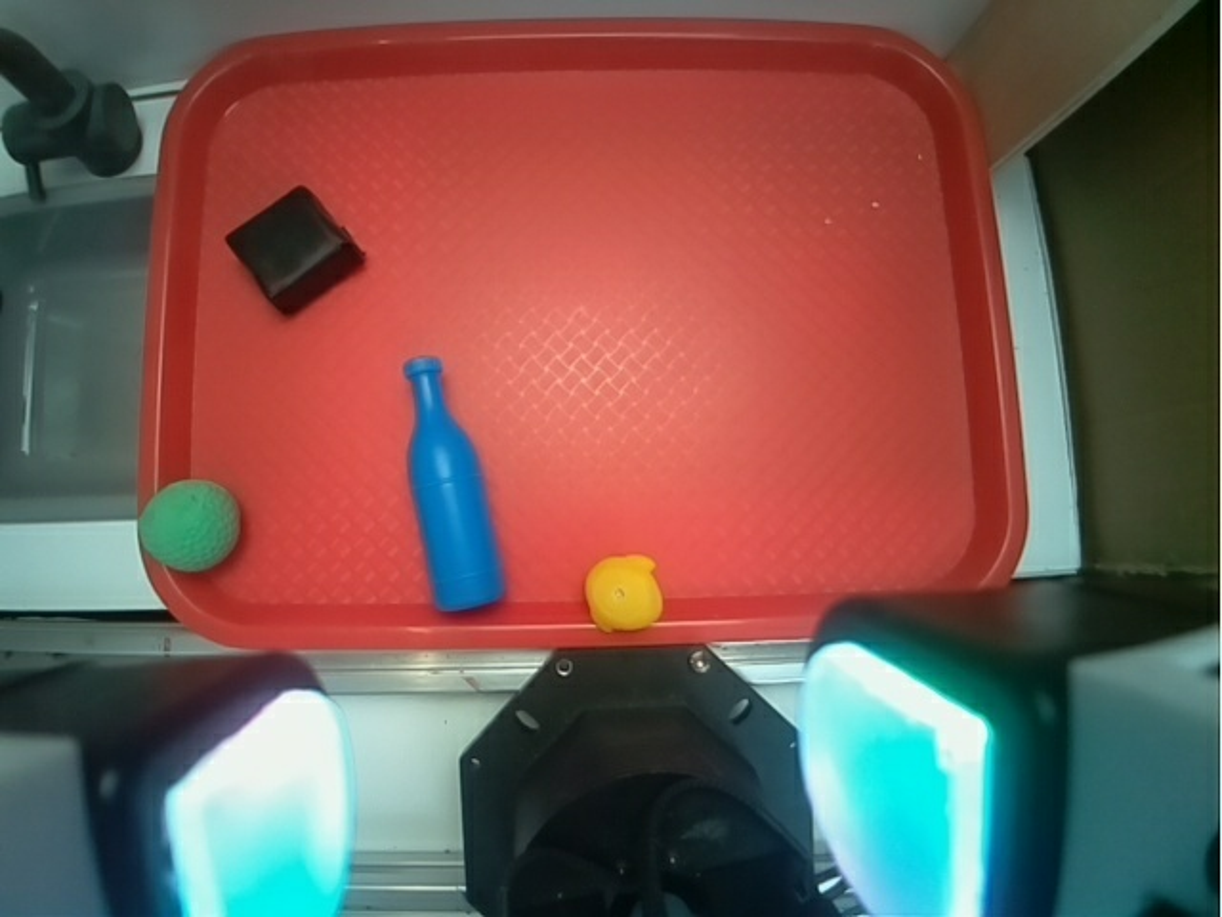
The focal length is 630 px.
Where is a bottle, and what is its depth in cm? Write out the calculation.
Location: (449, 486)
Endpoints: (423, 357), (473, 610)
Size in the image = √((473 - 423)² + (610 - 357)²) = 258 px
True size ≈ 11.5 cm
Distance from the camera = focal length × true size / size in the image = 630 × 11.5 / 258 = 28.1 cm
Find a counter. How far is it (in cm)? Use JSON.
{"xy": [405, 740], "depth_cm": 29.0}
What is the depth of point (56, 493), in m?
0.299
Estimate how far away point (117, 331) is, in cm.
30.7
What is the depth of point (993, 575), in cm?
28.1
